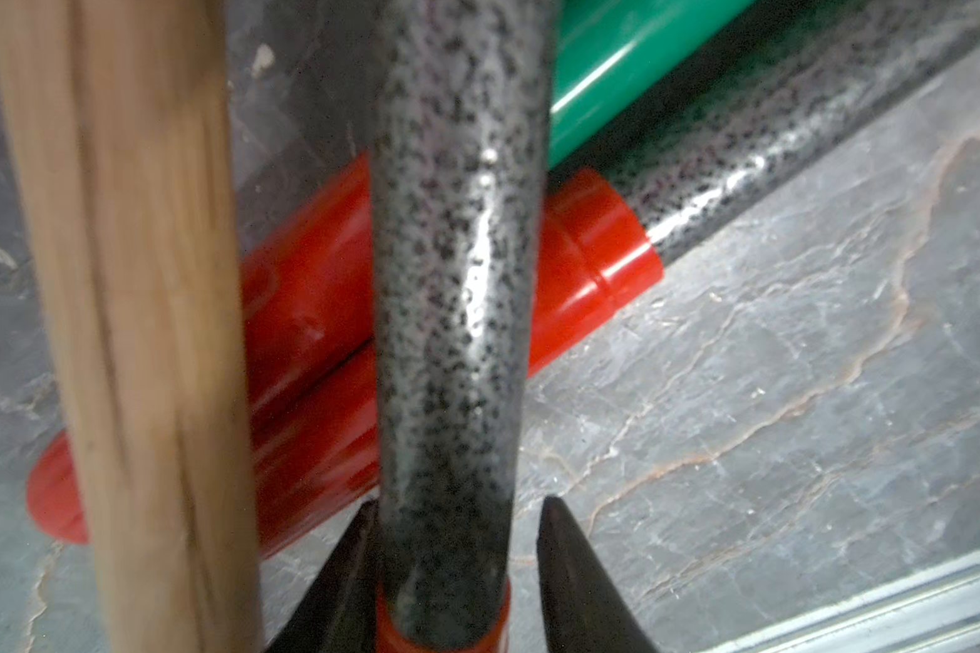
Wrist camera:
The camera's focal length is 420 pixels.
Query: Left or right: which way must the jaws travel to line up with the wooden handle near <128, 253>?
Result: Left, I think.
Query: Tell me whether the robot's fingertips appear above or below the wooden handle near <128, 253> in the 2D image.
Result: In the 2D image, the robot's fingertips are below the wooden handle near <128, 253>.
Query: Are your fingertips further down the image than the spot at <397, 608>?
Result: No.
